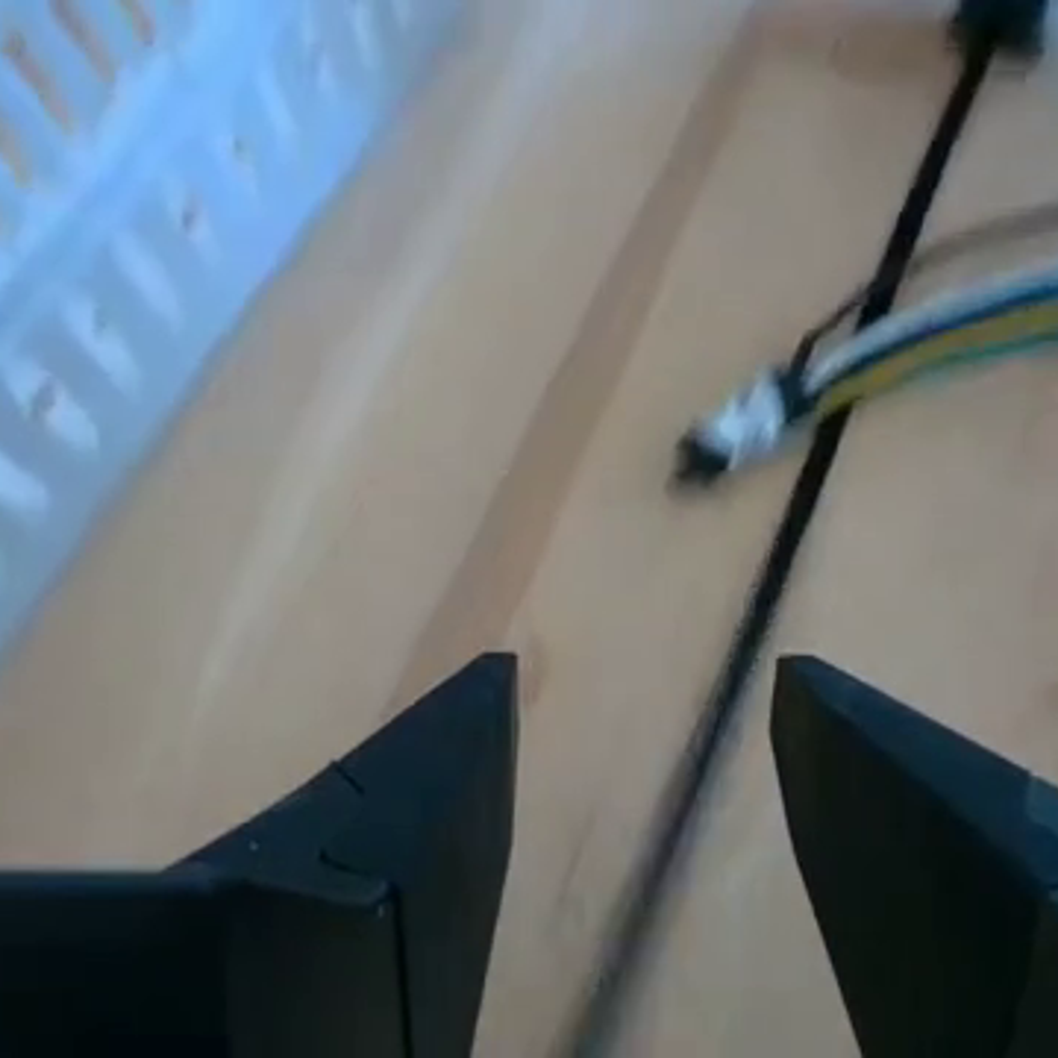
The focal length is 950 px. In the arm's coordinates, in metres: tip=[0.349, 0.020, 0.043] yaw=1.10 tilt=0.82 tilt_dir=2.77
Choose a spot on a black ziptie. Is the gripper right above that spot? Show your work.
Black ziptie: pixel (695, 762)
Where the gripper would land: (659, 787)
Error right in the image ≈ 0.006 m
Error up in the image ≈ 0.003 m
Image right, in the arm's axes = (cos(yaw), sin(yaw)) = (cos(1.10), sin(1.10)) = (0.454, 0.891)
Image up, in the arm's axes = (-sin(yaw), cos(yaw)) = (-0.891, 0.454)
Move = error right · image right + error up · image up = 0.006 · (0.454, 0.891) + 0.003 · (-0.891, 0.454) = (0.000, 0.007) m
Target = tip + move = (0.349, 0.020) + (0.000, 0.007) = (0.349, 0.027) m
Distance to move = √(0.000² + 0.007²) = 0.007 m
Lined up (within 0.02 m)? 0.007 < 0.02, so yes
